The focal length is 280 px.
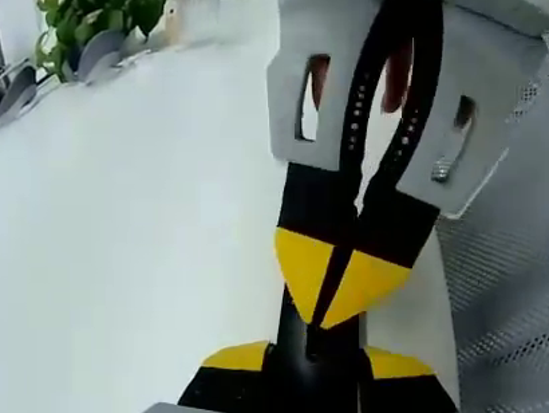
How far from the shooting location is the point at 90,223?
0.184 metres

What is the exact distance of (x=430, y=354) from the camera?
0.114 meters

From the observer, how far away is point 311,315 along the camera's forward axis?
11.5 cm

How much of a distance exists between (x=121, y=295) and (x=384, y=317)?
0.494 feet

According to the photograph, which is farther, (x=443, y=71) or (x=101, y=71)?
(x=101, y=71)

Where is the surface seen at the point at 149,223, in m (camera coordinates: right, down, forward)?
(-0.087, 0.011, 0.182)

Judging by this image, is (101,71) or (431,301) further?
(101,71)

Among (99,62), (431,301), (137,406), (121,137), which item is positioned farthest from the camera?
(99,62)

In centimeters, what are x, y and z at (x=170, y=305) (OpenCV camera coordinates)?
(-5.9, 5.3, 14.3)

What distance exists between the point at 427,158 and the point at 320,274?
54mm

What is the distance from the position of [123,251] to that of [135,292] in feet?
0.109

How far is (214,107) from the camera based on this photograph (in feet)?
0.924

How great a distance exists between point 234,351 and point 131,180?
0.174 m

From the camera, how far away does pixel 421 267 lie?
0.149 metres

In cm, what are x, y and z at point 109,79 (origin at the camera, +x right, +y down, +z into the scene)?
(-29.4, -21.2, 39.2)

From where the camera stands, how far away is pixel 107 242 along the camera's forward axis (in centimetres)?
17.3

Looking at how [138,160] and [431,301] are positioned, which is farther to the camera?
[138,160]

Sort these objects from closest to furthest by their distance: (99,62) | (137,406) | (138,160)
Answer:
1. (137,406)
2. (138,160)
3. (99,62)

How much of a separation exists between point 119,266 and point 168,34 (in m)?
0.456

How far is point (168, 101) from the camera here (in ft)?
0.992

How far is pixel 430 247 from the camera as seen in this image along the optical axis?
15.8 centimetres

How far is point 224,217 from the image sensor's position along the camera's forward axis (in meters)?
0.182

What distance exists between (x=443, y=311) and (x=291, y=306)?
85 millimetres
